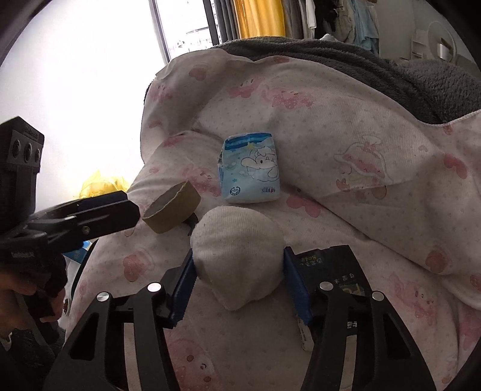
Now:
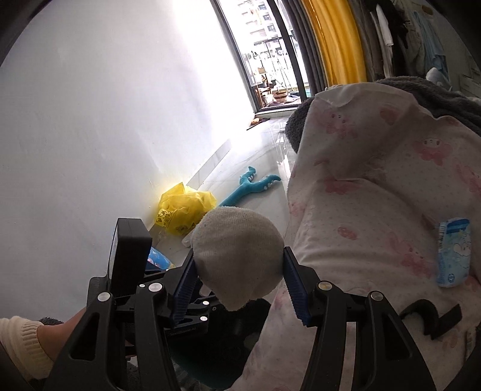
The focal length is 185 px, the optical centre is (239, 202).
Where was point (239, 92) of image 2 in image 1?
hidden
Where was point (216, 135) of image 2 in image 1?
[134, 124]
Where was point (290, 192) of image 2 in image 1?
[143, 154]
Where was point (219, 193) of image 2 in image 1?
[133, 177]
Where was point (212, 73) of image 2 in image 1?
[135, 64]
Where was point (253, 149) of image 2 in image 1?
hidden
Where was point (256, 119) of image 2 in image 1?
hidden
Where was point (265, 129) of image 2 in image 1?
hidden
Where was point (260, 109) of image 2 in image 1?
hidden
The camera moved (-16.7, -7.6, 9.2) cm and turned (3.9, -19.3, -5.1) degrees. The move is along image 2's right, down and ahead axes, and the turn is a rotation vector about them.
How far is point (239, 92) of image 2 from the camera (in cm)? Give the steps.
Match in image 1: hidden, so can't triangulate
Depth: about 176.1 cm
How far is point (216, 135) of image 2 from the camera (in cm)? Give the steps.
Match in image 1: (134, 124)
Lens distortion: too large to triangulate
Depth: about 147.4 cm
